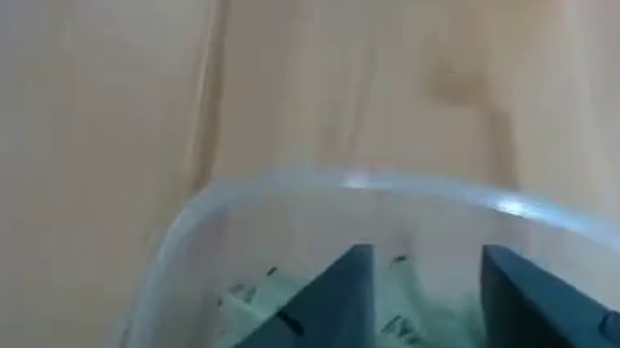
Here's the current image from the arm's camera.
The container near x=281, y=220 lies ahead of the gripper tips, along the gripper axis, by 6 cm.
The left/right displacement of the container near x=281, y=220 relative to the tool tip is 5 cm to the left.
